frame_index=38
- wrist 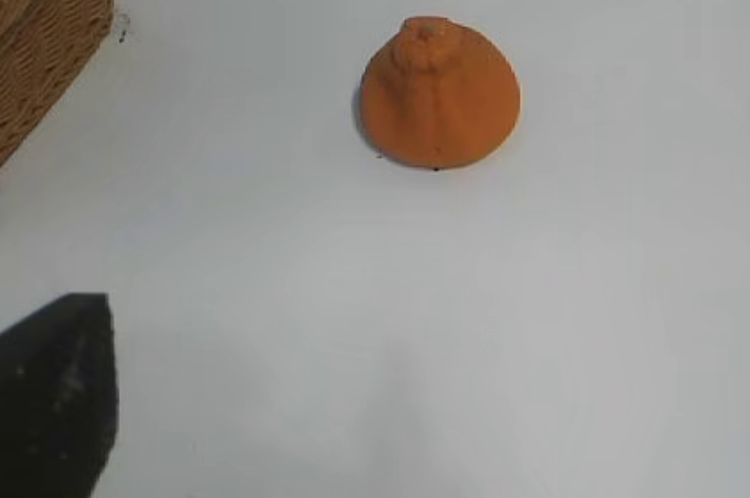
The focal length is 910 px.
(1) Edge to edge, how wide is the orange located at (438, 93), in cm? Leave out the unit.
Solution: 9.4
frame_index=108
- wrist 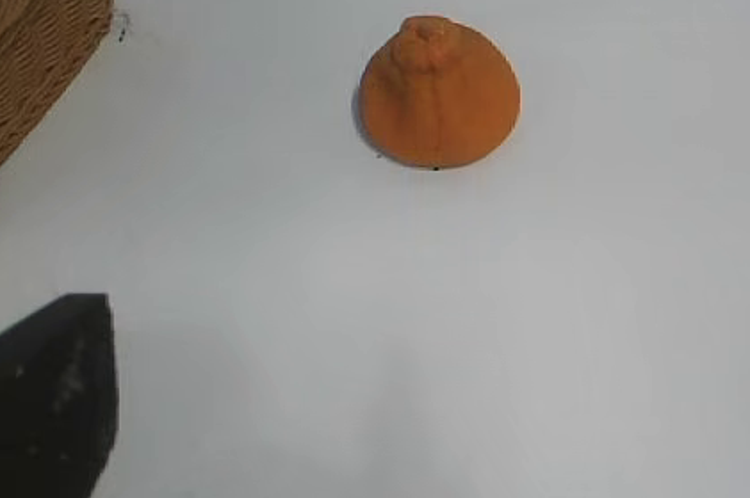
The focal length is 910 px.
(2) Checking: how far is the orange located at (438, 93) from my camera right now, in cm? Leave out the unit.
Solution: 49.9
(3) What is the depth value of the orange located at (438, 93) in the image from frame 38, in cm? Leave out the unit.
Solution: 49.9
